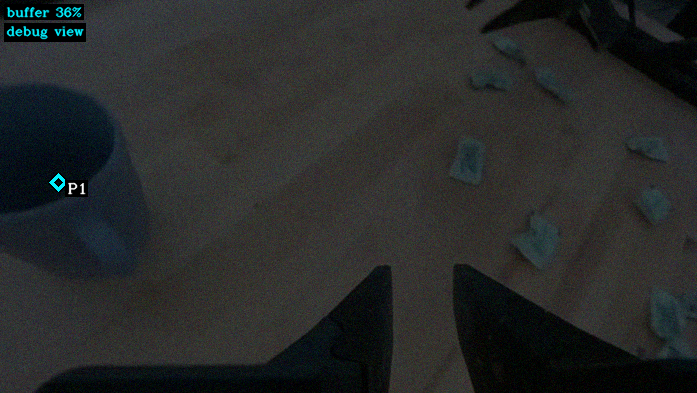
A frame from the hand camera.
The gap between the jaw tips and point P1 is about 27.7 centimetres.
